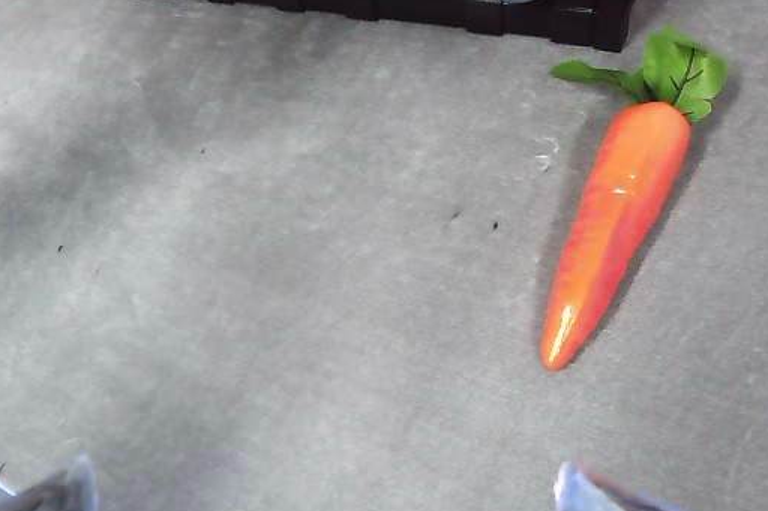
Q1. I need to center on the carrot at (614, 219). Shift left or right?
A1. Right, judging by the image.

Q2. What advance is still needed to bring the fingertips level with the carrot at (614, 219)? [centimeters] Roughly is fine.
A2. Approx. 21 cm.

